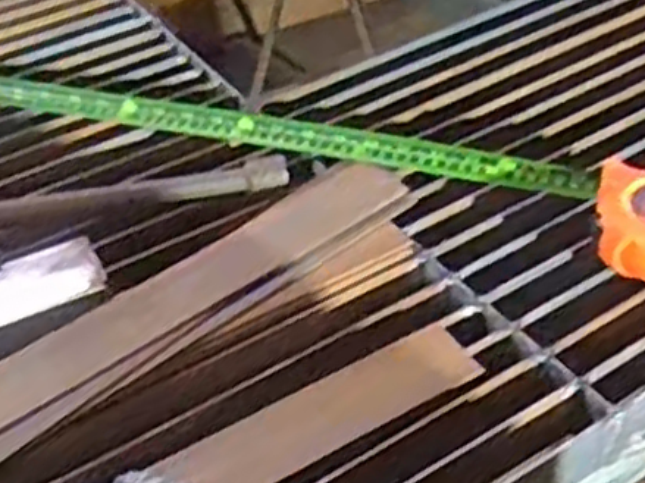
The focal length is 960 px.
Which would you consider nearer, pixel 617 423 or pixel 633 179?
pixel 617 423

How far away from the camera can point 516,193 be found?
2.284ft

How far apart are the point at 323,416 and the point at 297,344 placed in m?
0.059

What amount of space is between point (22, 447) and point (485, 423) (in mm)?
265

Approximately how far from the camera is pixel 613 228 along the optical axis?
625 millimetres

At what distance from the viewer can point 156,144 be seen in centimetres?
78.5

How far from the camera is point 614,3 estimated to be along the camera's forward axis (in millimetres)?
986

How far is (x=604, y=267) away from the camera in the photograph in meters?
0.642

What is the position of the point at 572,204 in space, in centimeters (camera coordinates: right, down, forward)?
(17.6, -2.6, 68.0)

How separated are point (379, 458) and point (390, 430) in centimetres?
1.9

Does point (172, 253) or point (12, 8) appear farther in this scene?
point (12, 8)

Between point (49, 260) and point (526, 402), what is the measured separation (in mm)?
318

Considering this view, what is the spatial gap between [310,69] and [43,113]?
1909mm

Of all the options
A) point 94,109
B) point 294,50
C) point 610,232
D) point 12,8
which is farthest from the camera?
point 294,50

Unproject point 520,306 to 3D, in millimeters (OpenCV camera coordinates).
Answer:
(132, 43, 641)

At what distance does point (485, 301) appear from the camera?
62.7cm

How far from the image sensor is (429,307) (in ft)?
2.065

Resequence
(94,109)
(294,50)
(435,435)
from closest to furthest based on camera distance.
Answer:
(435,435) → (94,109) → (294,50)

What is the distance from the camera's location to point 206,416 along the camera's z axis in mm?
553

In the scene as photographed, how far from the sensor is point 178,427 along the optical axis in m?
0.548

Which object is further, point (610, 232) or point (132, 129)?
point (132, 129)

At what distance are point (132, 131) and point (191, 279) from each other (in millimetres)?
215

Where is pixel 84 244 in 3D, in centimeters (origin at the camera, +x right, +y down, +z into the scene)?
(-15.9, 0.2, 63.7)
